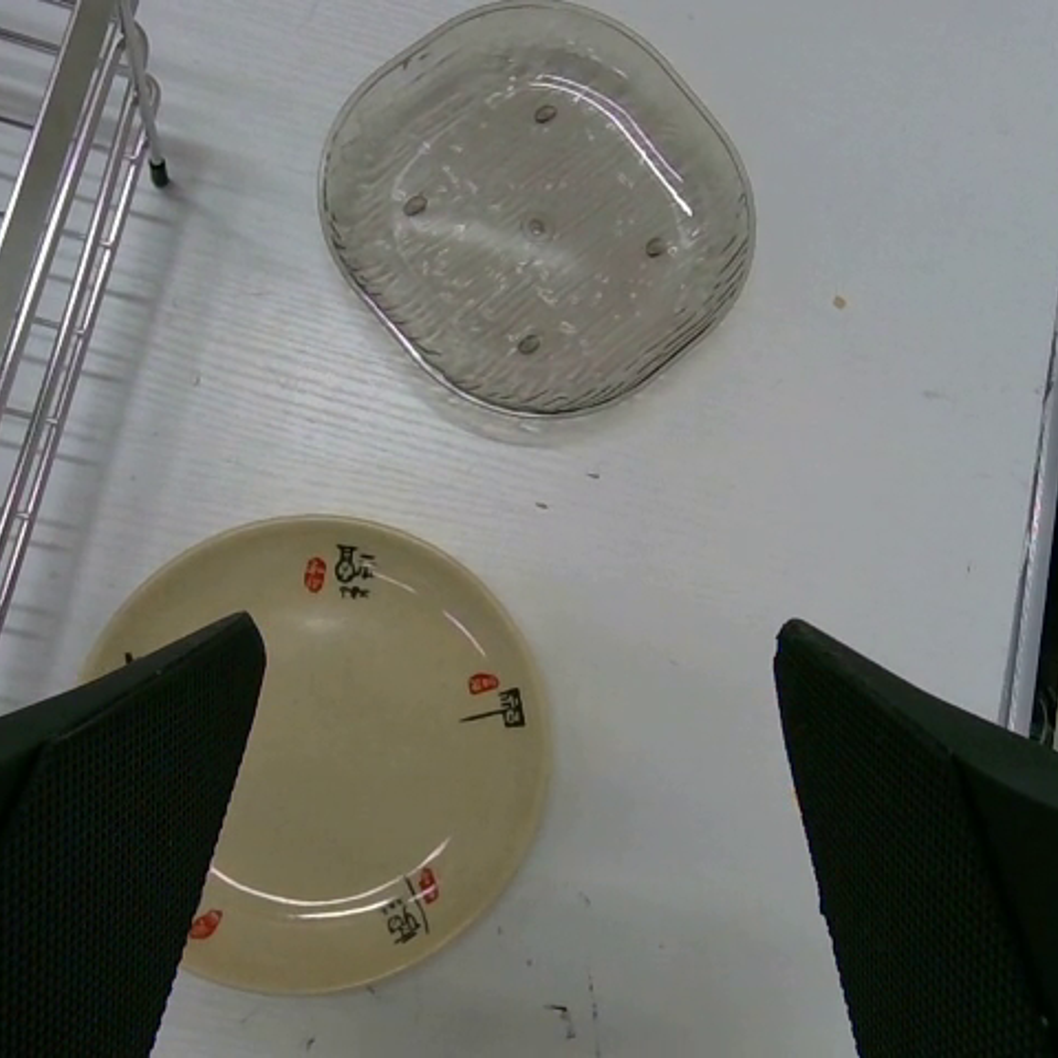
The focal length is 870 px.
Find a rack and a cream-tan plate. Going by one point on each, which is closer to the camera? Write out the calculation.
Rack: pixel (36, 254), depth ≈ 19.7 cm
Cream-tan plate: pixel (393, 772), depth ≈ 29.4 cm
Depths: 19.7 < 29.4
Closer to the camera: rack
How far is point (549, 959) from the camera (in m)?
0.30
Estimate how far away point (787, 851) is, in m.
0.32
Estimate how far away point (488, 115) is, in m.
0.32
